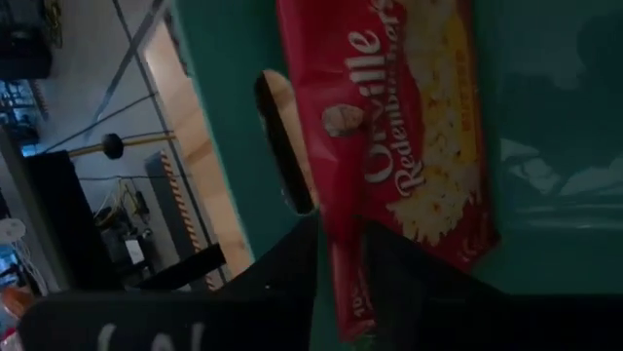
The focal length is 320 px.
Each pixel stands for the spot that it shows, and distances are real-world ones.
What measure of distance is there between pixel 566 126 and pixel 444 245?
7.5cm

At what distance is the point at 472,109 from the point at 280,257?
0.377 feet

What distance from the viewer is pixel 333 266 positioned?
10.1 cm

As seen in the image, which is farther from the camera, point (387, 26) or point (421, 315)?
point (387, 26)

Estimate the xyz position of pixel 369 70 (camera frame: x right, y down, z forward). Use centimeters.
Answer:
(1.7, -3.2, 9.4)

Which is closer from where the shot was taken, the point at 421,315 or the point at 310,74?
the point at 421,315

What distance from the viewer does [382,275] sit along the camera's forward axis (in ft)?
0.275

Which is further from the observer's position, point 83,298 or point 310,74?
point 310,74

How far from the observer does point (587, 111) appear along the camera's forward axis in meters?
0.131

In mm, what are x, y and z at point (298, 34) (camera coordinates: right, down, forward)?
(-4, -41, 89)

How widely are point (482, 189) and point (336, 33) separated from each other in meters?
0.107

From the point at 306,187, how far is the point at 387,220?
0.148m

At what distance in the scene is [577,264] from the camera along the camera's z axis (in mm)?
145

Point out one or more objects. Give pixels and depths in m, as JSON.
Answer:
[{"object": "red packet", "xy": [409, 127], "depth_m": 0.116}]

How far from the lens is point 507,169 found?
15.7 cm

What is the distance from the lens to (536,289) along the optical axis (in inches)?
5.85

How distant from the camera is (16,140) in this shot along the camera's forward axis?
40.3 cm

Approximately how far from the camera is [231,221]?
35.4cm
